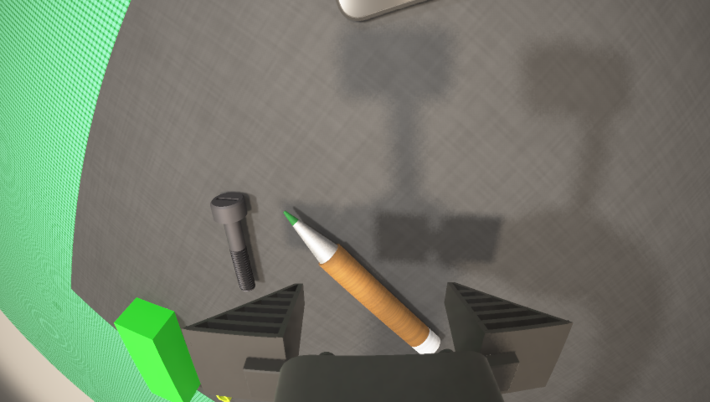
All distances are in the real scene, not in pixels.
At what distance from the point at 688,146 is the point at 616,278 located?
0.102 meters

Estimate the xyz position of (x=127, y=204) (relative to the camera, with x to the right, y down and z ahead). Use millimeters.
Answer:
(-185, 3, 252)

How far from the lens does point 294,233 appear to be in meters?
0.230

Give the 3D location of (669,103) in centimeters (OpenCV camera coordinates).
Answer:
(17.9, -5.6, 14.3)

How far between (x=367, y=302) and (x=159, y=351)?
0.211 m

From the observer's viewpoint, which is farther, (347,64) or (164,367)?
(164,367)

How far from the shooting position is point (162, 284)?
0.942 ft

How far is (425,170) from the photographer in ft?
0.634

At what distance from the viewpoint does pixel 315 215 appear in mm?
220

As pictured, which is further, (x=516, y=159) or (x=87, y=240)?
(x=87, y=240)

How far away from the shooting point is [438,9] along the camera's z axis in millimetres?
154

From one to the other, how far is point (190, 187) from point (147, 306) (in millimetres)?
161

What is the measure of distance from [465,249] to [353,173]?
3.23 inches

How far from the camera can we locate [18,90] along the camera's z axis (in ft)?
3.733

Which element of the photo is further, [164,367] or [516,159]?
[164,367]

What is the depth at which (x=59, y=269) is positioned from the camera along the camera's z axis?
1.677m

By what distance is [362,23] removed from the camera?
0.164 metres
